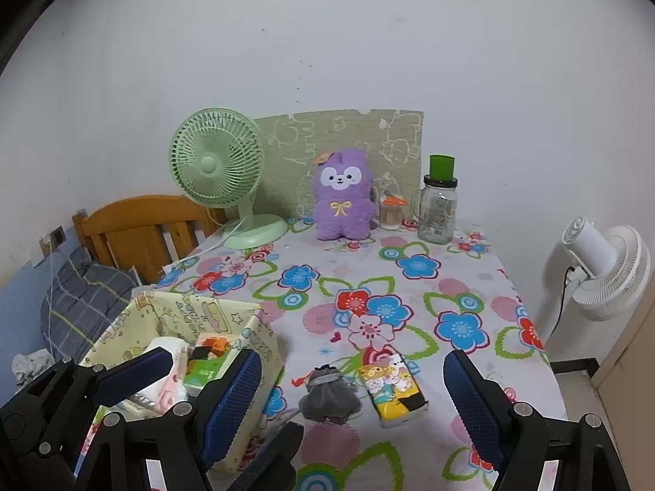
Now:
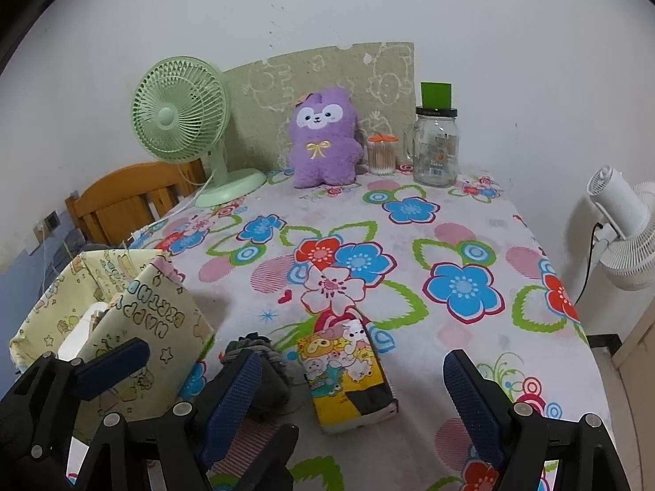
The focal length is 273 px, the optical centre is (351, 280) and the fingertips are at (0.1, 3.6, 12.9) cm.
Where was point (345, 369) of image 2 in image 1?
[395, 385]
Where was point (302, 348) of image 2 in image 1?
[364, 373]
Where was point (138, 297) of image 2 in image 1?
[250, 341]
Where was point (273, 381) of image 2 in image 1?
[351, 395]
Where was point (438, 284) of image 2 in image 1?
[444, 328]
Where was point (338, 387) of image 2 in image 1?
[393, 396]
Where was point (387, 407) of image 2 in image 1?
[423, 406]
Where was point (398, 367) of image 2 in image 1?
[424, 382]
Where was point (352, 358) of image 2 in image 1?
[397, 378]
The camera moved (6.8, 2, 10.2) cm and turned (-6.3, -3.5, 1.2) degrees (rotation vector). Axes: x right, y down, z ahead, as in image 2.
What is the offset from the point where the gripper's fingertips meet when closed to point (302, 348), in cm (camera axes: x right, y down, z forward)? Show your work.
In image 1: (364, 373)
Lens distortion: small
With the camera's turn undone = (364, 373) rotated by (6.3, 3.5, -1.2) degrees = (382, 340)
Shift in x = 382 - 302 = 80 px
Pixels from centre = 382 - 351 = 31 px
Depth = (focal length · move right - pixels from centre · move ahead) / shift = (273 · 6.8 - 31 · 10.2) / 80 = (1856.4 - 316.2) / 80 = 1540.2 / 80 = 19.3 cm
Right of the camera = (x - centre x) · depth / focal length = (302 - 351) · 19.3 / 273 = -3.5 cm
Down from the camera = (y - centre y) · depth / focal length = (348 - 280) · 19.3 / 273 = 4.8 cm
Offset = (right, down, depth) - fingertips = (-3.5, 4.8, 19.3) - (0.1, 3.6, 12.9) = (-3.6, 1.2, 6.4) cm
Is that point where the fingertips would close? no
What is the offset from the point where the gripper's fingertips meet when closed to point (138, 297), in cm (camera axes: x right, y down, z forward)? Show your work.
In image 1: (250, 341)
Lens distortion: too large to triangulate
Depth by eye ≈ 14.6 cm
Right of the camera ≈ -14.7 cm
Down from the camera ≈ 1.2 cm
Offset = (right, down, depth) - fingertips = (-14.7, 1.2, 14.6) - (0.1, 3.6, 12.9) = (-14.8, -2.4, 1.7) cm
Is that point where the fingertips would close? no
